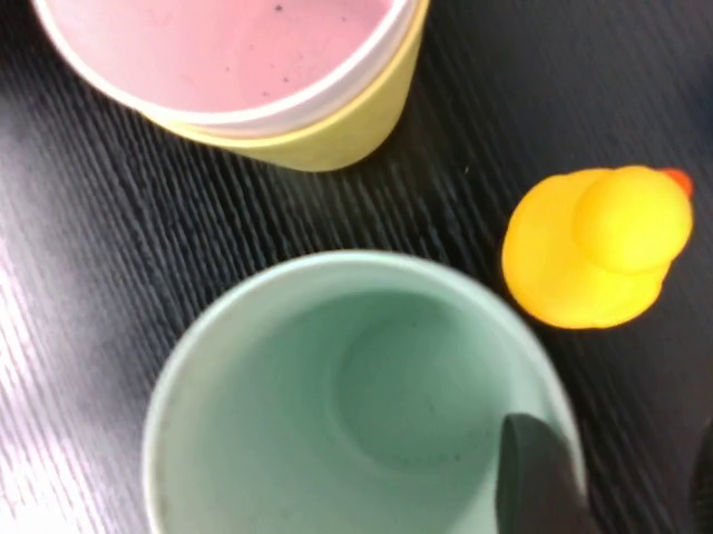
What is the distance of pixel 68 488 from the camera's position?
25.2cm

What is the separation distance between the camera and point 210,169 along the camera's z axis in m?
0.251

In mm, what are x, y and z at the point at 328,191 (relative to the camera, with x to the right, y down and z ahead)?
(-7, -31, 247)

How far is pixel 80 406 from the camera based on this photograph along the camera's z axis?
0.828 ft

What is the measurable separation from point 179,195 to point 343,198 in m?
0.061

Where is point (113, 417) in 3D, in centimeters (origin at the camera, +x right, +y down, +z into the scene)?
(-8.7, 5.3, 25.1)

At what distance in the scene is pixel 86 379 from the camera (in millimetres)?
253

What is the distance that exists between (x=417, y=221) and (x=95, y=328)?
12.6 cm

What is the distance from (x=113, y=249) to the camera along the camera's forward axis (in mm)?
255

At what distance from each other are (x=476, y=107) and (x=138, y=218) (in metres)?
0.131

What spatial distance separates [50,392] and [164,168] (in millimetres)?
94

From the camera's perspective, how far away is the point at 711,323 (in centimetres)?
23.2

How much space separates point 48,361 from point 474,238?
0.164 meters

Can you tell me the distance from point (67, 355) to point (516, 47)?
201mm

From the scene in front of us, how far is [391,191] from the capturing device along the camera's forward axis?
0.803 ft

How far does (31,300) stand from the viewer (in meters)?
0.257

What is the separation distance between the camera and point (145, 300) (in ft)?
0.825

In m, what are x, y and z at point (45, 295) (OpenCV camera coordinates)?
(-0.114, 0.008, 0.257)
